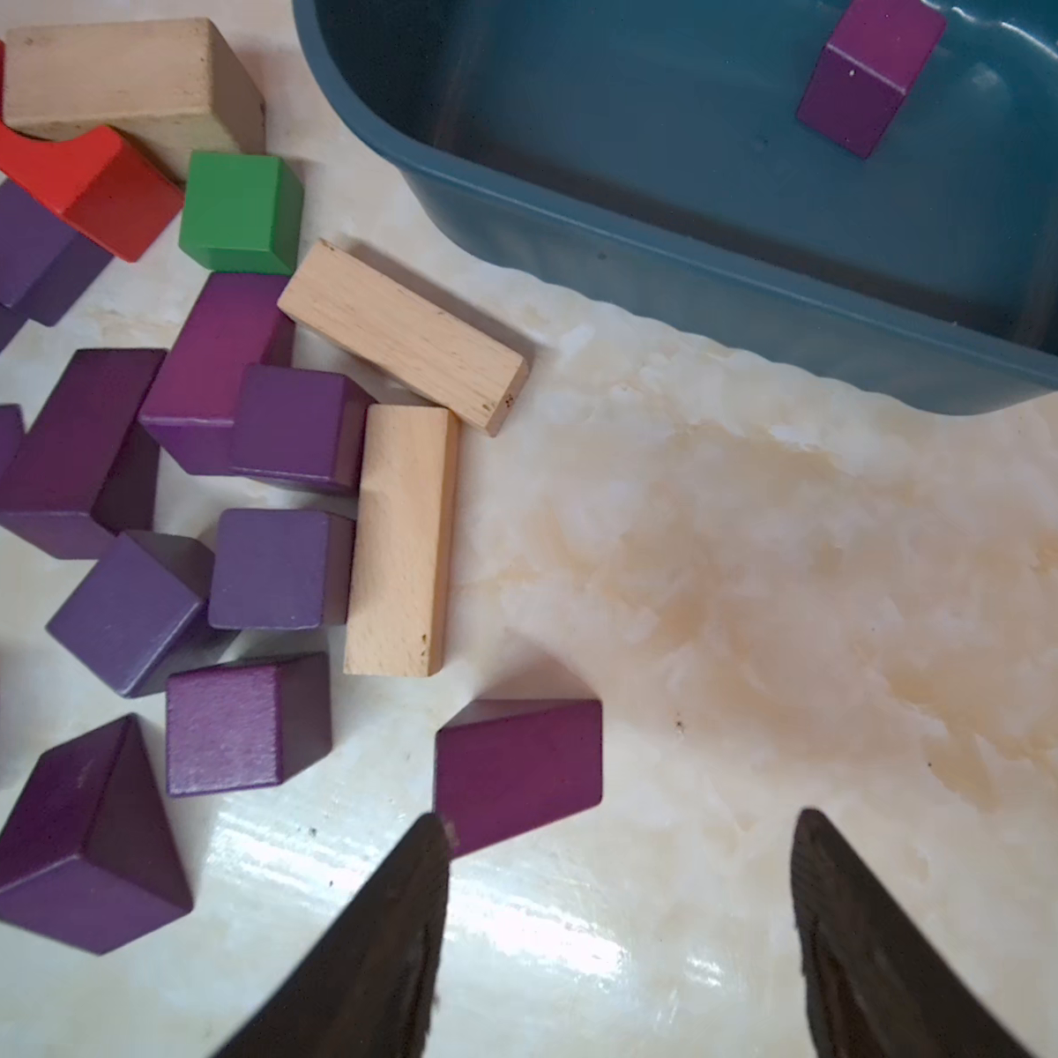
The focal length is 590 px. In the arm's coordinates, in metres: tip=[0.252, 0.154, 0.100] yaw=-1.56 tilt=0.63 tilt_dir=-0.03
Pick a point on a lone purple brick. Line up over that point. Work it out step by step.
Lone purple brick: pixel (518, 773)
Spot straight below the gripper: (607, 740)
Error right in the image ~ -0.023 m
Error up in the image ~ -0.005 m
Image right, in the arm's axes = (cos(yaw), sin(yaw)) = (cos(-1.56), sin(-1.56)) = (0.011, -1.000)
Image up, in the arm's axes = (-sin(yaw), cos(yaw)) = (1.000, 0.011)
Move = error right * image right + error up * image up = -0.023 * (0.011, -1.000) + (-0.005) * (1.000, 0.011) = (-0.005, 0.023) m
Goal = tip + move = (0.252, 0.154) + (-0.005, 0.023) = (0.247, 0.177) m
Distance to move = sqrt((-0.005)**2 + 0.023**2) = 0.024 m
Lined up before the move (within 0.02 m)? 0.024 >= 0.02, so no
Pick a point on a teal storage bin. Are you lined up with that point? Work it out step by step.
Teal storage bin: pixel (678, 267)
Spot straight below the gripper: (607, 740)
Error right in the image ~ 0.014 m
Error up in the image ~ 0.109 m
Image right, in the arm's axes = (cos(yaw), sin(yaw)) = (cos(-1.56), sin(-1.56)) = (0.011, -1.000)
Image up, in the arm's axes = (-sin(yaw), cos(yaw)) = (1.000, 0.011)
Move = error right * image right + error up * image up = 0.014 * (0.011, -1.000) + 0.109 * (1.000, 0.011) = (0.109, -0.013) m
Goal = tip + move = (0.252, 0.154) + (0.109, -0.013) = (0.361, 0.141) m
Distance to move = sqrt(0.109**2 + (-0.013)**2) = 0.110 m
Lined up (within 0.02 m)? 0.110 >= 0.02, so no
